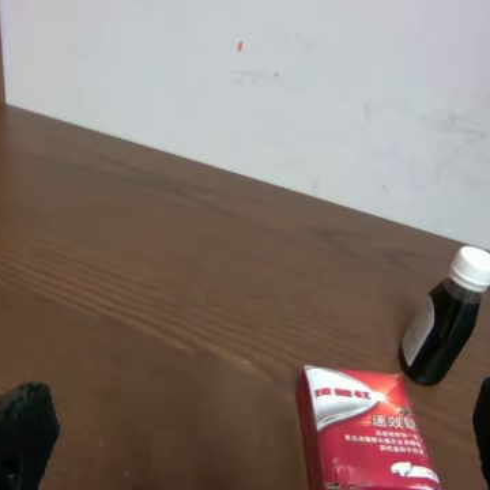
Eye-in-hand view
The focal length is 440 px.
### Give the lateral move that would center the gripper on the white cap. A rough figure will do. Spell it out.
Right: six inches

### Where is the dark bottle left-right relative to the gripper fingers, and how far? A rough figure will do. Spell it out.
Right: six inches

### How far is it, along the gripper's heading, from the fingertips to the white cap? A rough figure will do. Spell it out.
Eight inches

